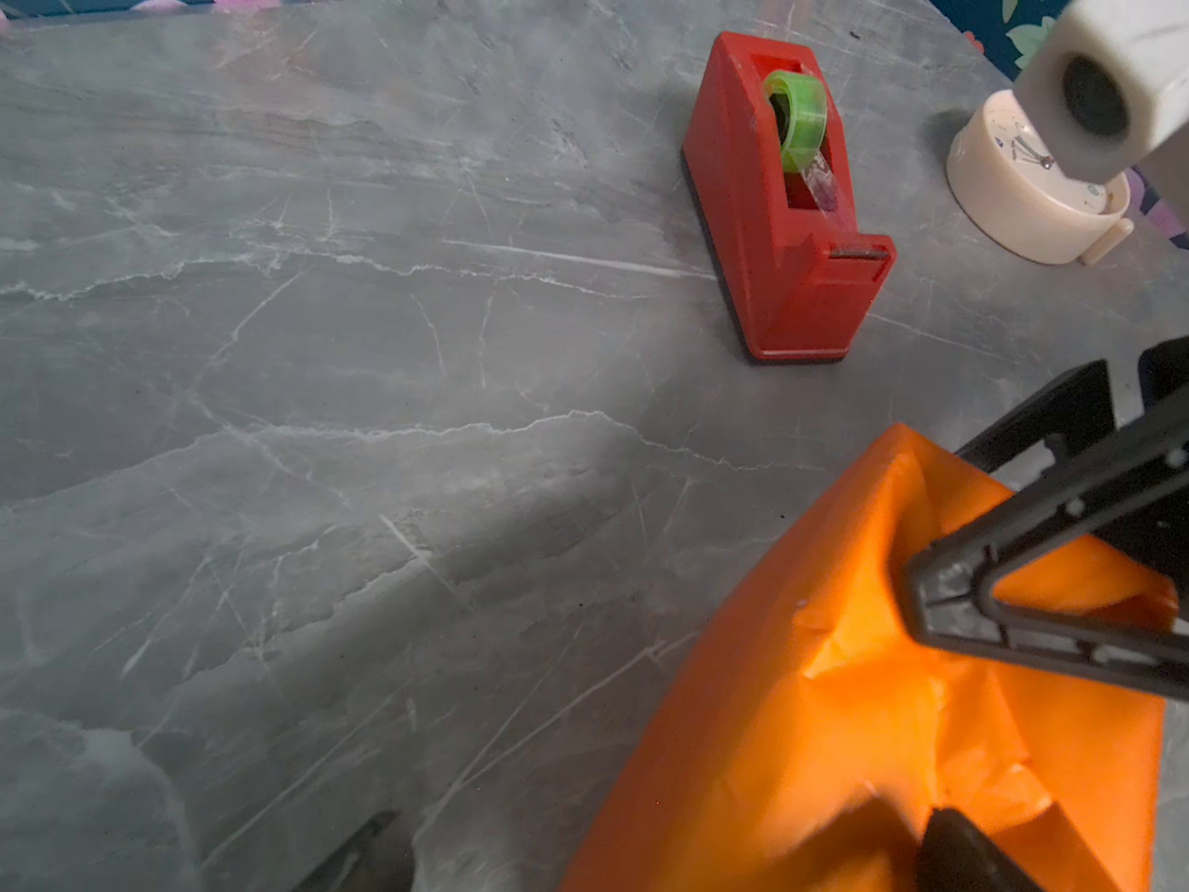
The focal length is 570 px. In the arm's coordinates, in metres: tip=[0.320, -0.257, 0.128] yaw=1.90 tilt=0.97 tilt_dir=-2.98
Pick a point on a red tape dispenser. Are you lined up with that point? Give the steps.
Red tape dispenser: at (763, 147)
Where the gripper would land, going straight down: (666, 848)
Offset right in the image ≈ 0.061 m
Offset up in the image ≈ 0.276 m
Image right, in the arm's axes = (cos(yaw), sin(yaw)) = (cos(1.90), sin(1.90)) = (-0.323, 0.946)
Image up, in the arm's axes = (-sin(yaw), cos(yaw)) = (-0.946, -0.323)
Move = offset right × image right + offset up × image up = 0.061 × (-0.323, 0.946) + 0.276 × (-0.946, -0.323) = (-0.281, -0.031) m
Target = tip + move = (0.320, -0.257) + (-0.281, -0.031) = (0.039, -0.288) m
Length of the move = √((-0.281)² + (-0.031)²) = 0.283 m
Lined up (within 0.02 m)? 0.283 ≥ 0.02, so no
